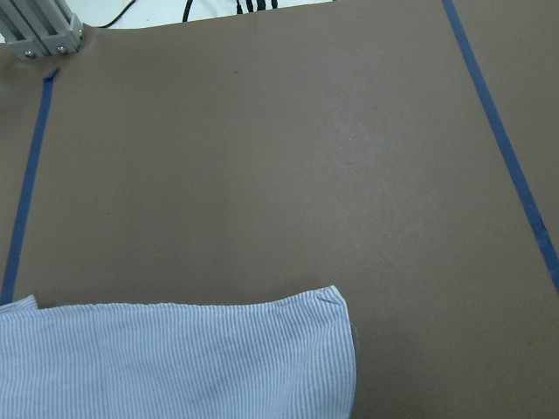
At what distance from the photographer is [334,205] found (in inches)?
12.38

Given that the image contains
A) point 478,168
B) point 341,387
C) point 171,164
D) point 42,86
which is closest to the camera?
point 341,387

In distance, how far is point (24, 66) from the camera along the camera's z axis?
0.409 m

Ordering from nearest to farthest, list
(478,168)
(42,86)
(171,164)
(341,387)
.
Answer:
(341,387) → (478,168) → (171,164) → (42,86)

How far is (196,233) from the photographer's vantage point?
12.33 inches

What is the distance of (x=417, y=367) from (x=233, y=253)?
5.81 inches

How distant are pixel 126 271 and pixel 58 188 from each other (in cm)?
10.3

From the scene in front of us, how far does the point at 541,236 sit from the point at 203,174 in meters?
0.262

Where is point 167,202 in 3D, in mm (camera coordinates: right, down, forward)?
(-92, -4, 327)

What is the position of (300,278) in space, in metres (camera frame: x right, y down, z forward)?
(0.015, 0.051, 0.291)

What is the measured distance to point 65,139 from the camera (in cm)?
36.4

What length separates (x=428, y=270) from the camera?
287 mm

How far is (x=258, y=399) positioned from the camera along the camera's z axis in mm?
255

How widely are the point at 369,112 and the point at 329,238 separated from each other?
4.89 inches

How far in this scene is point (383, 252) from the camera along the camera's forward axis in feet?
0.967

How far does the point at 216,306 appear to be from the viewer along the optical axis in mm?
284

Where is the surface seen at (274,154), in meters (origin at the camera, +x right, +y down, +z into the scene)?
(-0.005, -0.045, 0.340)

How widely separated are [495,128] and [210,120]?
24.3cm

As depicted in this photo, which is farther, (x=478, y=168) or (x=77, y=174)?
(x=77, y=174)

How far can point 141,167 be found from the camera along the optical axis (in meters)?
0.344

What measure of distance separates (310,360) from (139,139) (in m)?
0.236

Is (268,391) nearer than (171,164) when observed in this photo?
Yes

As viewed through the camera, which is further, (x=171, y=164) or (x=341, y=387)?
(x=171, y=164)
